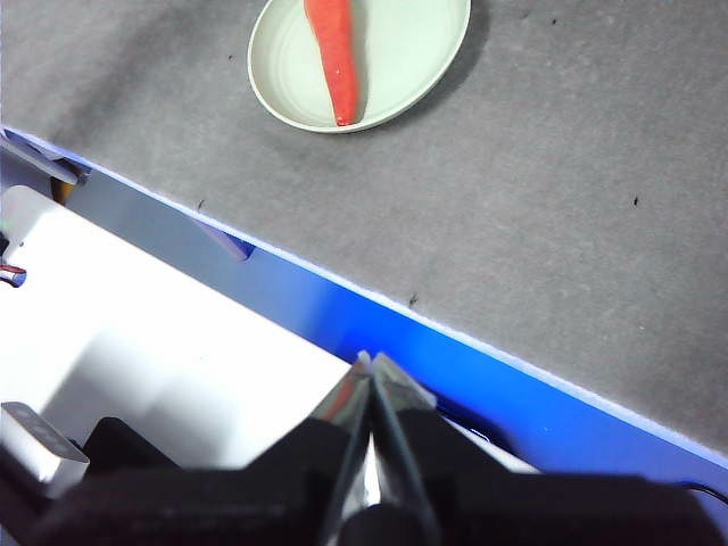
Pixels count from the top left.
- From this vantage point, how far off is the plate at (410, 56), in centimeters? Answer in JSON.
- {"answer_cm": 42.8}
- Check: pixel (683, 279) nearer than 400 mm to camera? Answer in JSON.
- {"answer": true}
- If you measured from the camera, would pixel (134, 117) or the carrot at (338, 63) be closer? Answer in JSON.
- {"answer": "carrot at (338, 63)"}
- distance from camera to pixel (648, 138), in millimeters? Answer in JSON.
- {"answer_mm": 348}
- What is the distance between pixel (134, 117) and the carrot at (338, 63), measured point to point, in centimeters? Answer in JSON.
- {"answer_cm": 22.8}
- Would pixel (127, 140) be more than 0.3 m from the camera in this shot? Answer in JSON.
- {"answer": true}
